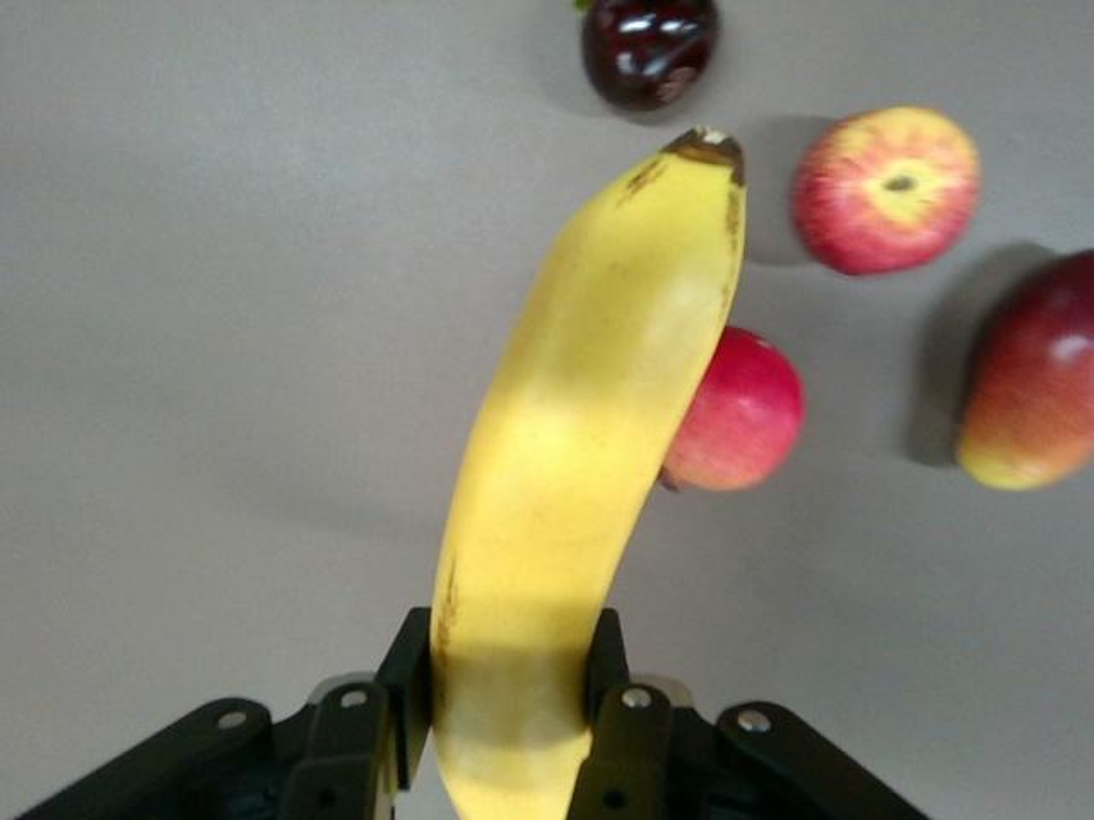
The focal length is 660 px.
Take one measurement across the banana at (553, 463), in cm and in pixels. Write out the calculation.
Actual span: about 3.5 cm
Edges: (471, 437), (647, 493)
Apparent span = sqrt((647 - 471)^2 + (493 - 437)^2) = 185 px
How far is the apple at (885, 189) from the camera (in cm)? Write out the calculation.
Actual span: about 6.6 cm
Edges: (877, 111), (894, 270)
Apparent span = sqrt((894 - 877)^2 + (270 - 111)^2) = 160 px
Distance = focal length * actual span / apparent span = 660 * 6.6 / 160 = 27.2 cm
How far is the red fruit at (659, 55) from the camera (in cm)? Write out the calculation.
Actual span: about 5.5 cm
Edges: (583, 55), (710, 55)
Apparent span = 710 - 583 = 127 px
Distance = focal length * actual span / apparent span = 660 * 5.5 / 127 = 28.6 cm
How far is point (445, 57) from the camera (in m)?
0.33
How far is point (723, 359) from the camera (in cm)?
30.3
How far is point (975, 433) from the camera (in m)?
0.33
